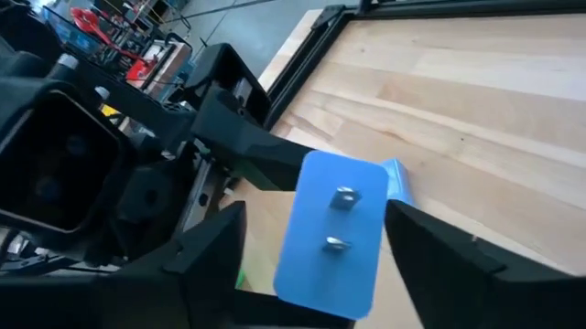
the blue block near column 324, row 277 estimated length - 2 inches
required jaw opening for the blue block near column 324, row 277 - 1 inch
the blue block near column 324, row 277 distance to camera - 4 inches
